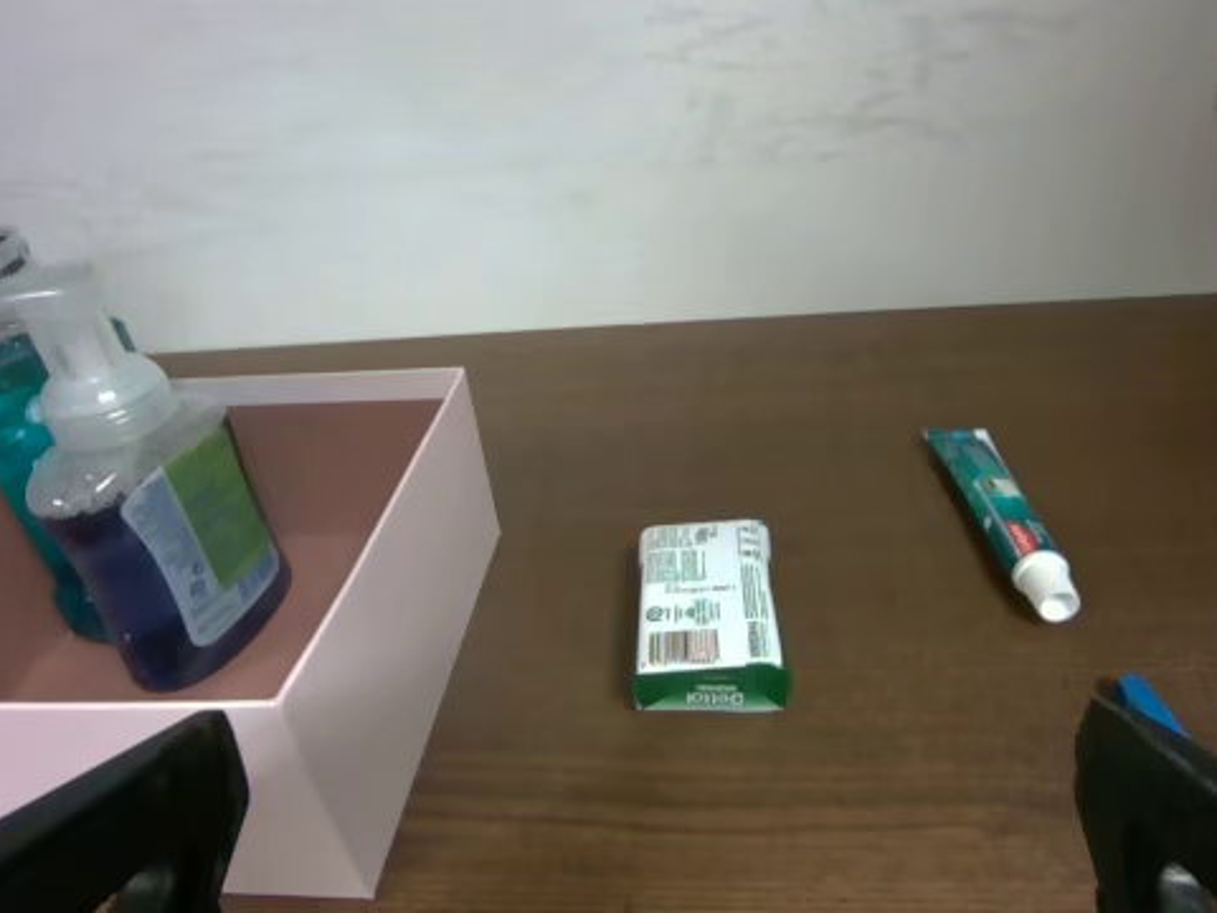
- A cursor meant for the green soap packet @ (708,622) was placed on the teal toothpaste tube by mistake. Which direction, as seen in this photo, corrects it: left or right? Return JSON.
- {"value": "left"}
- In a copy of this image mirrored top-to-bottom, is the teal toothpaste tube to the right or left of the green soap packet @ (708,622)? Return JSON.
- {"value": "right"}
